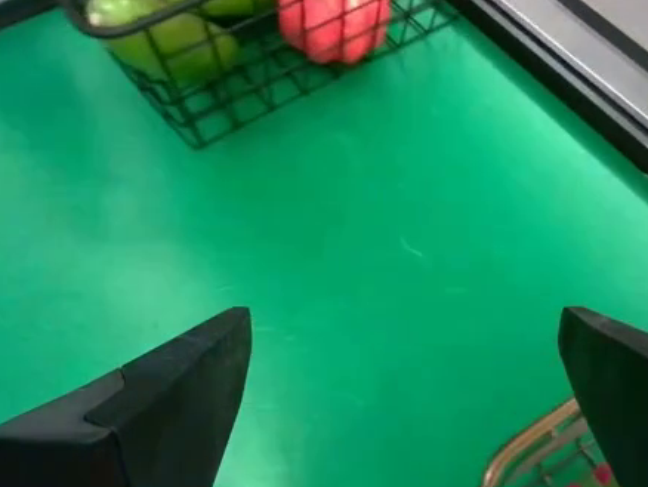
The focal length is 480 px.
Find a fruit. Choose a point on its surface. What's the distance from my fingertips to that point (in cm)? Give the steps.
Where the fingertips would meet: at (420, 333), depth ≈ 10.9 cm
Fruit: at (333, 18), depth ≈ 30.2 cm
Forward = object depth − fingertip depth = 30.2 − 10.9 = 19.3 cm
Right of the fingertips ≈ -3.6 cm
Down from the fingertips ≈ -16.6 cm
Straight-line distance = √(forward² + right² + down²) = √(19.3² + (-3.6)² + (-16.6)²) = 25.7 cm
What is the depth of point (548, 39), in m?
0.359
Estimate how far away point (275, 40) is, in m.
0.386
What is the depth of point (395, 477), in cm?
24.2
